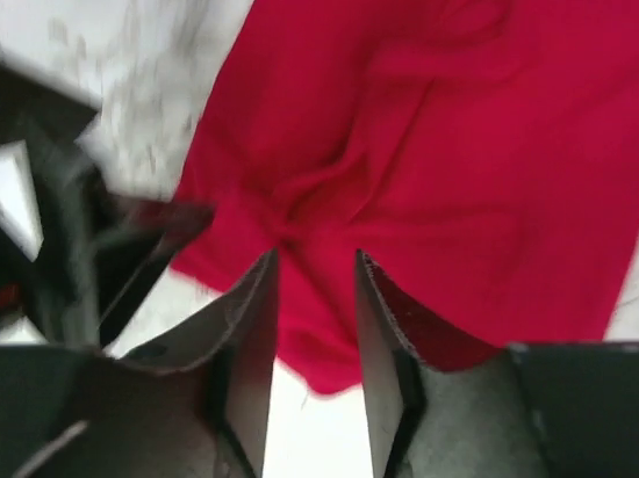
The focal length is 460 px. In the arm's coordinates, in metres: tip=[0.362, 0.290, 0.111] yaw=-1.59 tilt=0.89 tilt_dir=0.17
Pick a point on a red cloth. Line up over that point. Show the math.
Red cloth: pixel (449, 98)
Spot straight below the gripper: (355, 241)
Gap right in the picture ≈ 0.047 m
Gap up in the picture ≈ 0.071 m
Picture right, in the arm's axes = (cos(yaw), sin(yaw)) = (cos(-1.59), sin(-1.59)) = (-0.019, -1.000)
Picture up, in the arm's axes = (-sin(yaw), cos(yaw)) = (1.000, -0.019)
Move = gap right × picture right + gap up × picture up = 0.047 × (-0.019, -1.000) + 0.071 × (1.000, -0.019) = (0.070, -0.048) m
New position = tip + move = (0.362, 0.290) + (0.070, -0.048) = (0.432, 0.242) m
Distance to move = √(0.070² + (-0.048)²) = 0.085 m
Lined up to begin with (within 0.02 m)? 0.085 ≥ 0.02, so no
